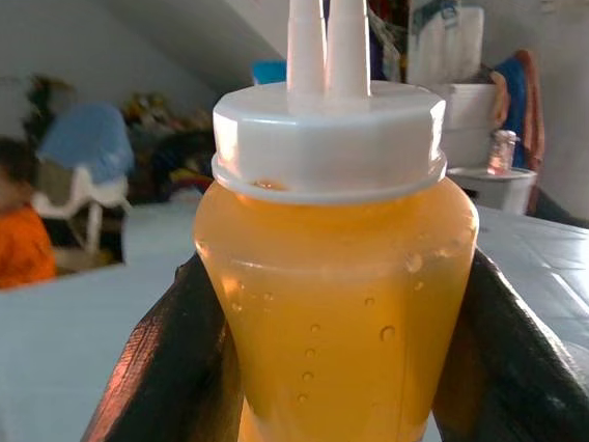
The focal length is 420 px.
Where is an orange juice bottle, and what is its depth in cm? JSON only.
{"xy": [335, 278], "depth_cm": 5.6}
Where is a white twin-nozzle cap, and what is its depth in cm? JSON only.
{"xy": [276, 154], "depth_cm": 5.7}
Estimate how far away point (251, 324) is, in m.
0.061
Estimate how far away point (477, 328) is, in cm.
6.1
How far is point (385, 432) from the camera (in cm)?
7.0
